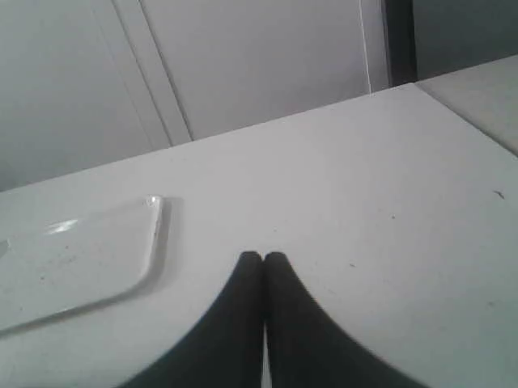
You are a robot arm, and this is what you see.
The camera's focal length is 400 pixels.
Tell me whether the tray at pixel (82, 259) is left or right of the end effector.
(A) left (B) right
A
Quick one: depth of the tray at pixel (82, 259)?
(A) 69.4 centimetres (B) 47.7 centimetres (C) 101.1 centimetres
B
